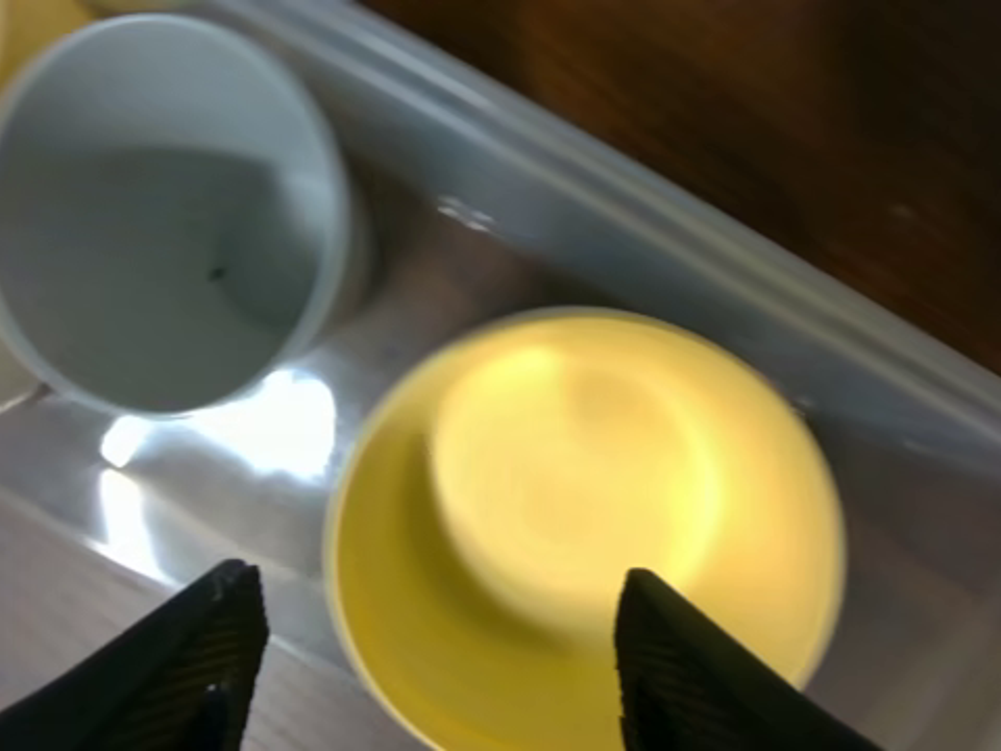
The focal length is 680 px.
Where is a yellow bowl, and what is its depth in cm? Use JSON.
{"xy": [584, 451], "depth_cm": 20.2}
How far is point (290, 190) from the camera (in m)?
0.214
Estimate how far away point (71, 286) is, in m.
0.152
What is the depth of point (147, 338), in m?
0.166
